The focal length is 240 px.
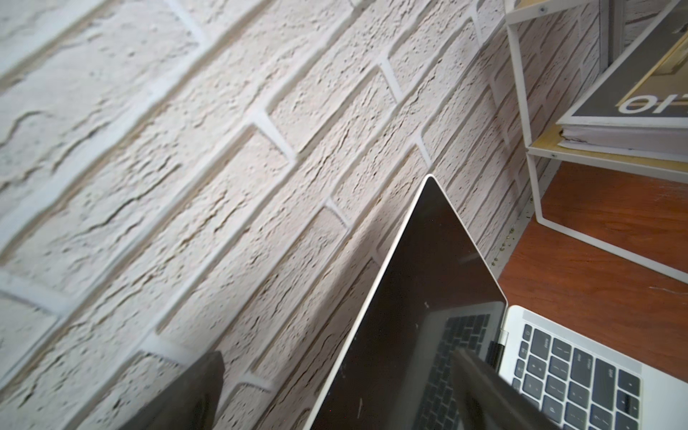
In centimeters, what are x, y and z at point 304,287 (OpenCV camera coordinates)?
(-3.5, 6.4, 24.8)

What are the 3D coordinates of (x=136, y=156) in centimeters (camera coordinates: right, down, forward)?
(-13.7, -4.1, 16.3)

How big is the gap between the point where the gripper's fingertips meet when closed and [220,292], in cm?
14.8

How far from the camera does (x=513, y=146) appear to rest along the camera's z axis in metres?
0.435

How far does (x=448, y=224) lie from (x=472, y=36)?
0.264 m

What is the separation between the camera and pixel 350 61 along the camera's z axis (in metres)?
0.231

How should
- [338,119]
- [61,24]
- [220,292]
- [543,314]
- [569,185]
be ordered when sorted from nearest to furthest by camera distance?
1. [61,24]
2. [220,292]
3. [338,119]
4. [543,314]
5. [569,185]

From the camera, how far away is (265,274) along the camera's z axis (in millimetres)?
222

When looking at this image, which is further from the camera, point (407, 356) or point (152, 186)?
point (407, 356)

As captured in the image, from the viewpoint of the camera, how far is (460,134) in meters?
0.344

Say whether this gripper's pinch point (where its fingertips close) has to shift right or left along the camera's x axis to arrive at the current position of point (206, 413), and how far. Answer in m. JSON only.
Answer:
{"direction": "left", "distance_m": 0.045}

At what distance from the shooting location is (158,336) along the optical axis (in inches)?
7.31

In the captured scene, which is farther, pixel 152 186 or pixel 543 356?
pixel 543 356

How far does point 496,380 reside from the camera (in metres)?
0.074

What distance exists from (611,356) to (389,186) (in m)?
0.281

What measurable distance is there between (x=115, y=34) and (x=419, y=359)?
0.299m

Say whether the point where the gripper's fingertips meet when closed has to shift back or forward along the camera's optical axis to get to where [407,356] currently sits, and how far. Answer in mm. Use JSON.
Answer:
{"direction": "forward", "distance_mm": 95}

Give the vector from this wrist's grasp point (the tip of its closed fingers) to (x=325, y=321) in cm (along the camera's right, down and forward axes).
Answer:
(-1.5, 5.7, 17.7)

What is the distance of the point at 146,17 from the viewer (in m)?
0.152

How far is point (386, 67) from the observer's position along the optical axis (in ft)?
0.829

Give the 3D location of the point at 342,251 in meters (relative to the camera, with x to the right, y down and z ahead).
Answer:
(0.004, 0.032, 0.267)

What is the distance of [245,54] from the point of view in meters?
0.185

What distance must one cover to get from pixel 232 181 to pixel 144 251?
0.077 m

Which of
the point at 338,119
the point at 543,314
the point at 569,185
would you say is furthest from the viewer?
the point at 569,185

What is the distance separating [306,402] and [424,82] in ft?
1.242

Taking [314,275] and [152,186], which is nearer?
[152,186]

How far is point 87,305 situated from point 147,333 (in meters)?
0.041
